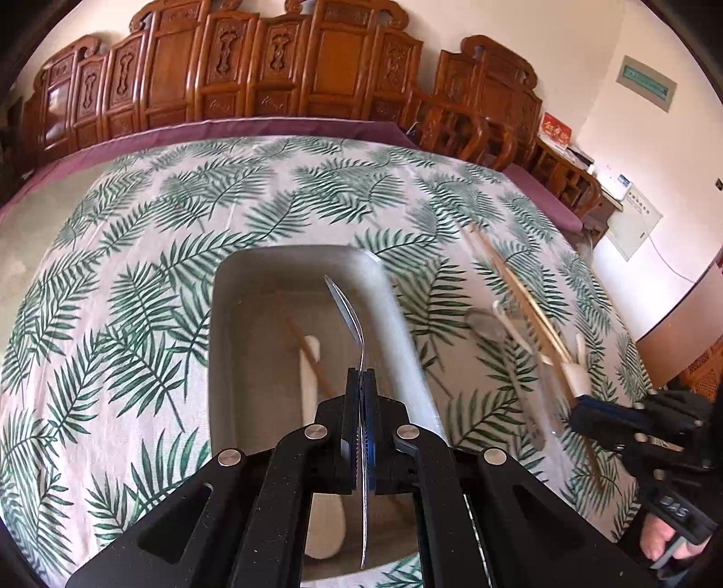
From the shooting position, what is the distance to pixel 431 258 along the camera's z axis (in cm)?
31.6

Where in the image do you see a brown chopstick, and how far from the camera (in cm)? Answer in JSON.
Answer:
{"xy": [307, 348], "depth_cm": 21.0}

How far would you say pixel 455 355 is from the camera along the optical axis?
0.239 meters

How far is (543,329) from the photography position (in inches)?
11.31

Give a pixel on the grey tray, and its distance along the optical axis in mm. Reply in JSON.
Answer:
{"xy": [407, 335], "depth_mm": 175}

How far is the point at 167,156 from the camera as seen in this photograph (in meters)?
0.362

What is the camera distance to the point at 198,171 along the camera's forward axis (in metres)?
0.340

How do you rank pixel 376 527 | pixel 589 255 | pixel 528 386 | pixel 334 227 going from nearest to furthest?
pixel 376 527 < pixel 528 386 < pixel 334 227 < pixel 589 255

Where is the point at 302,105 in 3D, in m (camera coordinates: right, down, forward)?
(-0.236, -0.821, 0.891)

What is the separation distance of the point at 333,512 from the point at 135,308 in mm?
233

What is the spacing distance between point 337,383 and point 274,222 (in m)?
0.197

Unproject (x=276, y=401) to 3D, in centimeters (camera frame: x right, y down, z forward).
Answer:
(-5.9, 6.5, 18.0)

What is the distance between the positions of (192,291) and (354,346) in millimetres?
154

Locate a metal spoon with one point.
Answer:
(350, 312)

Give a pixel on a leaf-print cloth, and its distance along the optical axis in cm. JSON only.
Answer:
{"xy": [136, 317], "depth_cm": 18.8}

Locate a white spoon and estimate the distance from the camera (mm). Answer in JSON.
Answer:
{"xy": [312, 389], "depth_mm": 191}

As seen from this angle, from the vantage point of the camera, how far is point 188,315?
20.4 cm

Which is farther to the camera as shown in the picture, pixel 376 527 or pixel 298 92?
pixel 298 92

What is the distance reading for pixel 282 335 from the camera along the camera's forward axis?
0.692ft

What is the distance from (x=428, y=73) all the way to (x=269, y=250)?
4.326ft

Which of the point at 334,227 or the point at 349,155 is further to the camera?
the point at 349,155

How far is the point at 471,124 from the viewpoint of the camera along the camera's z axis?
25.32 inches
